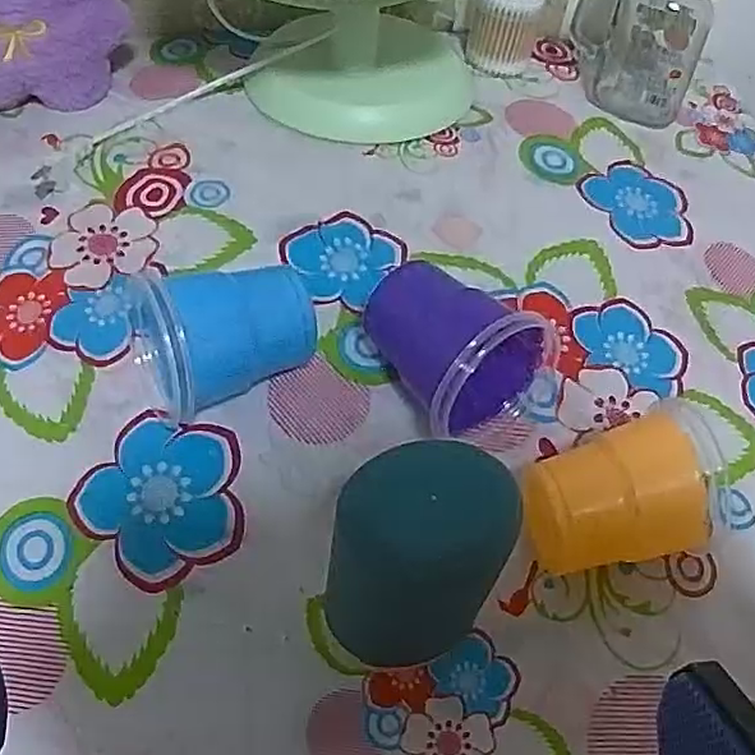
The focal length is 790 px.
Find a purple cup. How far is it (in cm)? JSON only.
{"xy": [457, 348], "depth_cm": 34.8}
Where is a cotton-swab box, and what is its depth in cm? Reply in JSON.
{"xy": [506, 22], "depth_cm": 54.8}
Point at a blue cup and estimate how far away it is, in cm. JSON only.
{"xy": [231, 339], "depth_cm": 36.2}
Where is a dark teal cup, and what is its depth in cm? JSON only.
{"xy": [419, 549], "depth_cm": 25.1}
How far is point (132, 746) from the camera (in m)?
0.310
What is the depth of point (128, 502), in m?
0.374
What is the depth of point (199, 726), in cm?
31.7
